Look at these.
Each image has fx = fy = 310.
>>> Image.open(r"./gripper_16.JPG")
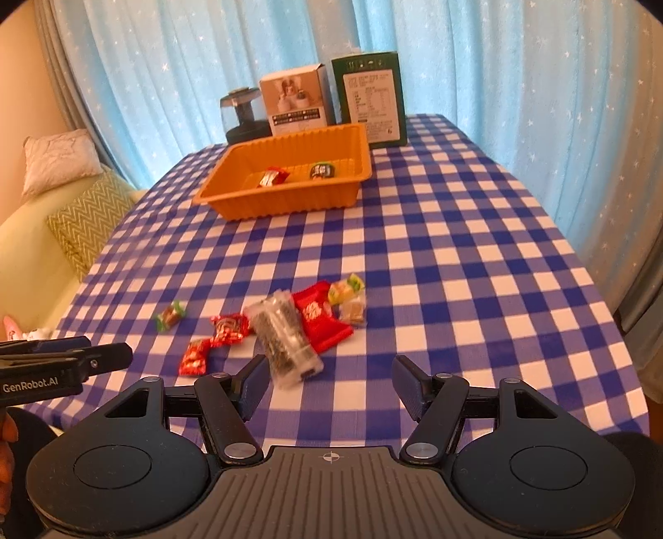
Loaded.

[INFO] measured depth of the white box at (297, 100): 59.5 cm.
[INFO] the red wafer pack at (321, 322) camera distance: 28.6 cm.
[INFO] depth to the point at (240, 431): 6.4 cm.
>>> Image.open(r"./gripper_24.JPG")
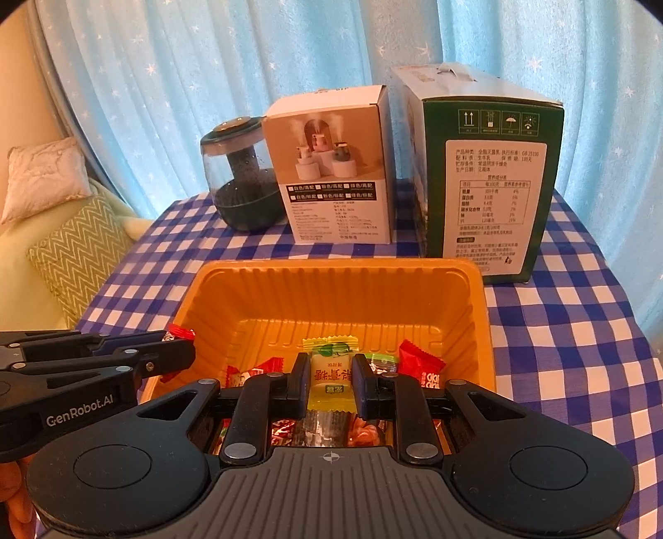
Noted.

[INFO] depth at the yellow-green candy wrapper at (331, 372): 13.6 cm.
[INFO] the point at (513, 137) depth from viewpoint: 19.7 cm.
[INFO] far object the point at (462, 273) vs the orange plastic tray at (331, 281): The orange plastic tray at (331, 281).
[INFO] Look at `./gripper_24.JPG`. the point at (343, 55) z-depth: 51.7 cm.
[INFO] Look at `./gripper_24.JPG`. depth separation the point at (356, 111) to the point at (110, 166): 71.9 cm.
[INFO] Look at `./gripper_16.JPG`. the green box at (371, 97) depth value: 51.6 cm.
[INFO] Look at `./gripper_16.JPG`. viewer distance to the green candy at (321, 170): 50.9 cm.
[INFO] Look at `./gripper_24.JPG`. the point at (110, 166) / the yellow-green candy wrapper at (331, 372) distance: 139.0 cm.
